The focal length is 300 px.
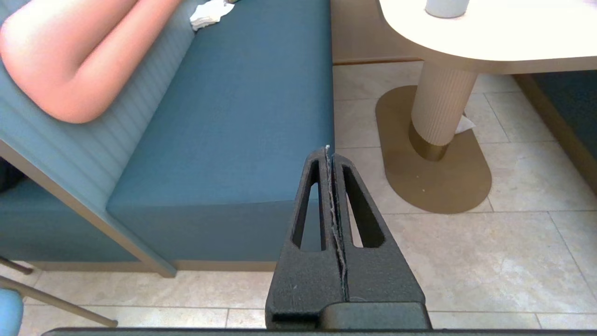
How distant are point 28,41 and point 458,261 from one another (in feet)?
3.864

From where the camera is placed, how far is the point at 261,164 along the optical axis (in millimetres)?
705

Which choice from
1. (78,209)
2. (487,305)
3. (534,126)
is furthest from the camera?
(534,126)

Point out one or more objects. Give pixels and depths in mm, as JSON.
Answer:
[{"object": "blue bench", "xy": [224, 116], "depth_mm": 826}]

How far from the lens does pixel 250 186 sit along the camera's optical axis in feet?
2.191

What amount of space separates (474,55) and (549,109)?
1.209 meters

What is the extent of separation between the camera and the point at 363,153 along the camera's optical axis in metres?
1.276

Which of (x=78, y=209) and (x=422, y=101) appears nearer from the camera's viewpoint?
(x=78, y=209)

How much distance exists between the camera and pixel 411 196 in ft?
3.695

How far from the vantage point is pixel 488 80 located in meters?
1.498

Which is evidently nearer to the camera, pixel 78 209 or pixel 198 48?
pixel 78 209

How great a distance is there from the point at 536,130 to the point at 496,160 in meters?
0.262

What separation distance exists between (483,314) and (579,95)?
88.7 centimetres

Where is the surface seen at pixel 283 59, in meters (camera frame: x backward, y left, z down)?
(-0.965, 0.046, -0.360)

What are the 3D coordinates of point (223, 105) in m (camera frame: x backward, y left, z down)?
(-0.856, 0.209, -0.187)

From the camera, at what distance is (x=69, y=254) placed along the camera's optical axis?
90.2cm

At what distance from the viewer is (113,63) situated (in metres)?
0.651

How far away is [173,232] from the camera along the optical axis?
766mm
